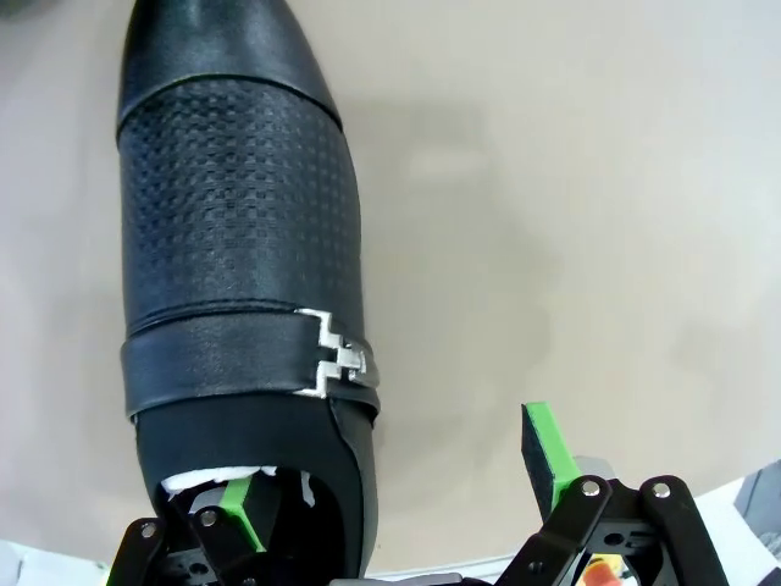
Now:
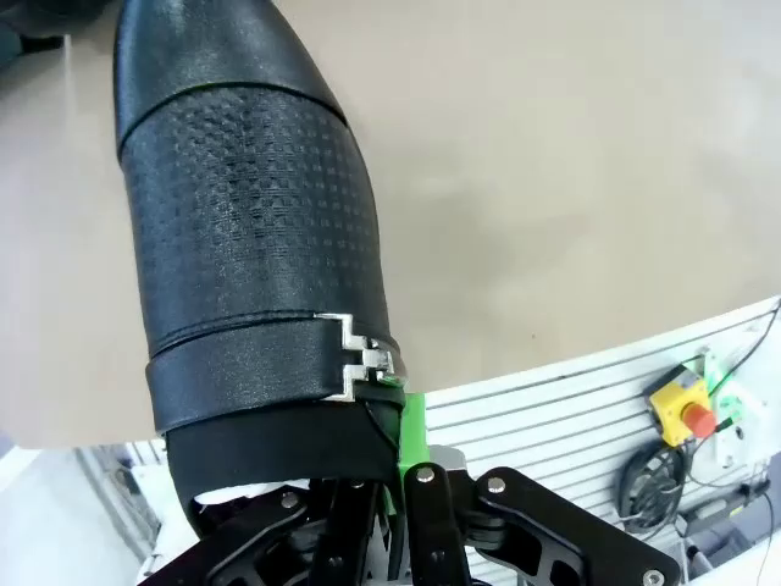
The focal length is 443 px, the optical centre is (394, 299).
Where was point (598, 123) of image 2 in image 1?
[535, 283]
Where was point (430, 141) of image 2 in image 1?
hidden
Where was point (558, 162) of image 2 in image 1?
[448, 344]
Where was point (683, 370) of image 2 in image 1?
hidden
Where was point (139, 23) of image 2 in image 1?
moved
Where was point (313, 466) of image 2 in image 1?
on the gripper
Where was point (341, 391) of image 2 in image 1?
moved
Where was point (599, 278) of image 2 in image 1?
[484, 494]
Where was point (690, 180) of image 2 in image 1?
[660, 367]
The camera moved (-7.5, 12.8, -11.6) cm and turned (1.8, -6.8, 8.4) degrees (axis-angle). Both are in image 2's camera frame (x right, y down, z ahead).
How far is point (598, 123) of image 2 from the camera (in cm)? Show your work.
In image 1: (535, 283)
Lens distortion: too large to triangulate
Estimated depth ~ 31.0 cm
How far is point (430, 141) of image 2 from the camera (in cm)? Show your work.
In image 1: hidden, so can't triangulate
Estimated depth ~ 31.0 cm
